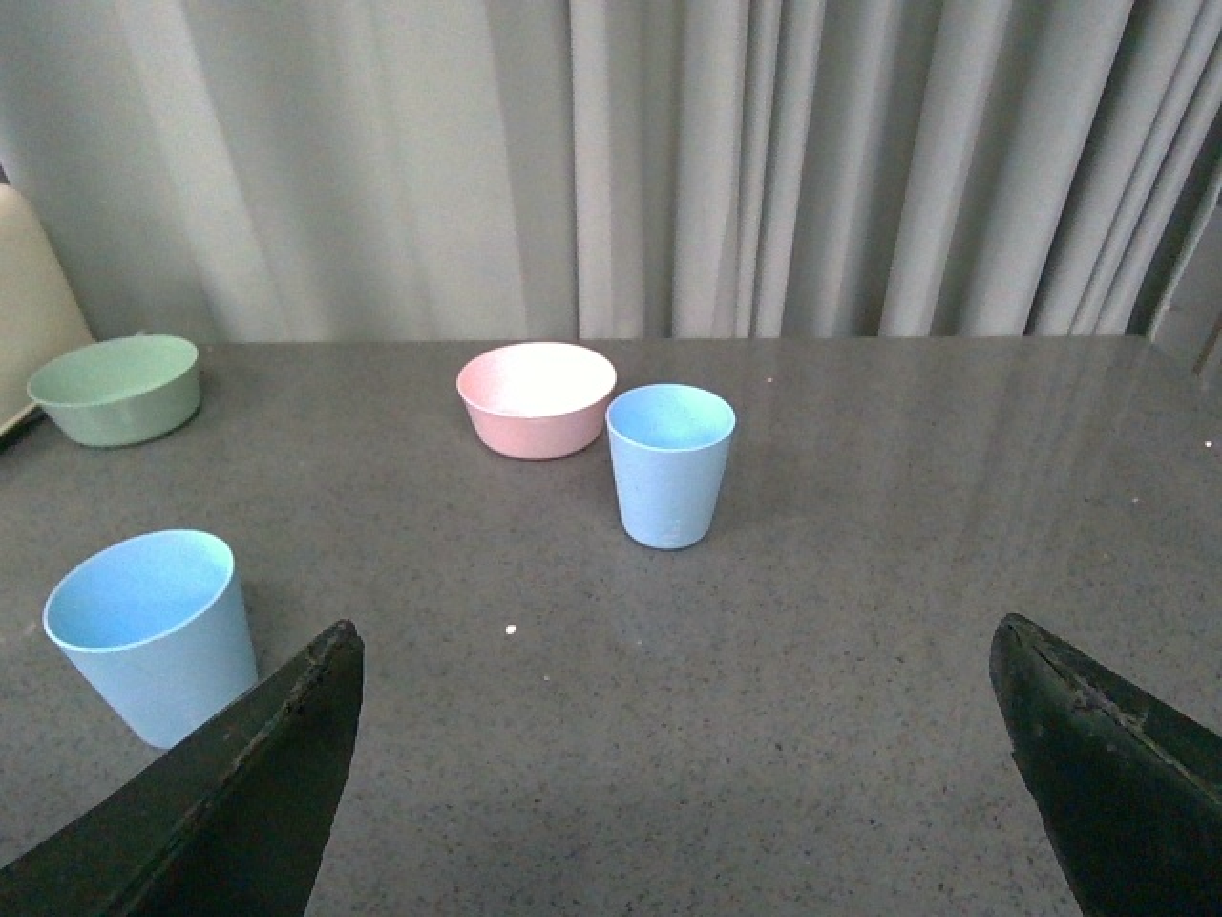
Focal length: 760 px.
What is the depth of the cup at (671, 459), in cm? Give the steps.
Actual size ≈ 10.5 cm
Edge pixels: (671, 384), (671, 549)
Size in the image = 549 - 384 = 165 px
Depth = focal length * actual size / size in the image = 760 * 10.5 / 165 = 48.4 cm
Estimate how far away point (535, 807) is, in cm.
33.2
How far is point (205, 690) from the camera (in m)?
0.343
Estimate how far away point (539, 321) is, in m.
0.740
